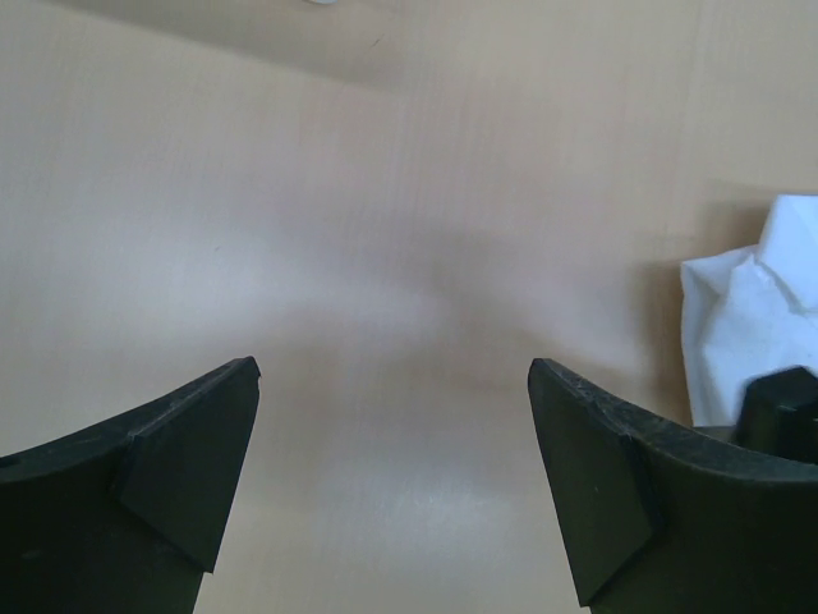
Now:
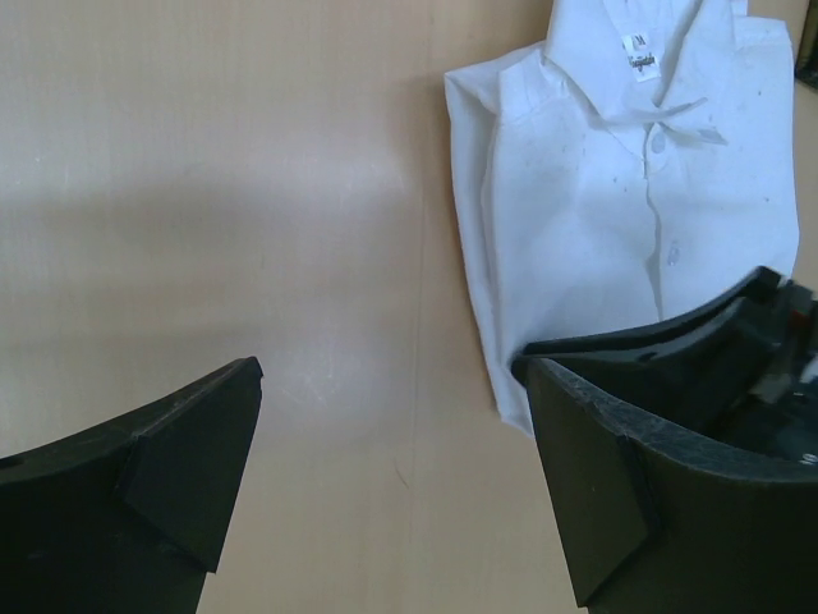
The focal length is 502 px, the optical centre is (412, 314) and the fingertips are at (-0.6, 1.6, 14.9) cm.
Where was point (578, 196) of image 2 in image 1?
[777, 364]
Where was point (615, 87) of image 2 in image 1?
[814, 285]
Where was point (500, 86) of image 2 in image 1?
[723, 276]
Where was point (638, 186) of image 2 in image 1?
out of view
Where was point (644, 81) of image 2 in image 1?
out of view
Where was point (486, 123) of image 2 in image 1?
[710, 300]
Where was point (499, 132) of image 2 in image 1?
[720, 307]
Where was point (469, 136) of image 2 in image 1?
[697, 307]
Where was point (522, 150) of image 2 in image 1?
[735, 322]
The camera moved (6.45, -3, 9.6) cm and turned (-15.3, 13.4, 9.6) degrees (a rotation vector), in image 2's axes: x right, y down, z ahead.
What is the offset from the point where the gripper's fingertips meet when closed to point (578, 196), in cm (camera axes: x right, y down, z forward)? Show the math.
Same point in image 1: (777, 364)
Lens distortion: too large to triangulate
Depth by eye ≈ 27.3 cm
Right of the camera = (x - centre x) * depth / focal length = (578 - 412) * 27.3 / 502 = 9.0 cm
Down from the camera = (y - centre y) * depth / focal length = (196 - 314) * 27.3 / 502 = -6.4 cm
From the fingertips = (right, down, depth) - fingertips = (9.0, -6.4, 27.3) - (-0.6, 1.6, 14.9) = (9.6, -8.0, 12.4) cm
If I closed now, would that point be between the fingertips? no
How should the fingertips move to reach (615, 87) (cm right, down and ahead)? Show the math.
Same point in image 1: (814, 285)
Lens distortion: too large to triangulate
Depth by eye ≈ 25.3 cm
Right of the camera ≈ 10.4 cm
Down from the camera ≈ -11.6 cm
From the fingertips = (right, down, depth) - fingertips = (10.4, -11.6, 25.3) - (-0.6, 1.6, 14.9) = (11.0, -13.2, 10.4) cm
If I closed now, would that point be between the fingertips? no
